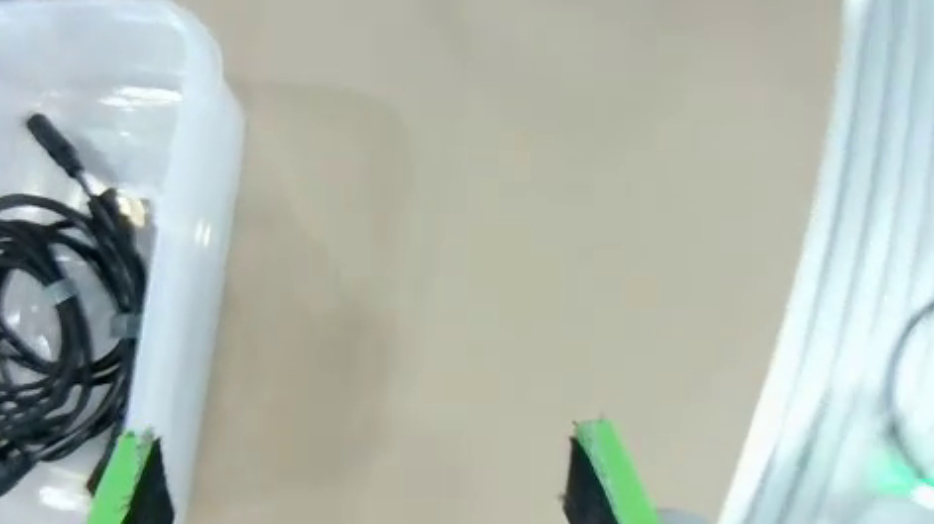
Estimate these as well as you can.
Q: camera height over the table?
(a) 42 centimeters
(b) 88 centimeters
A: (a) 42 centimeters
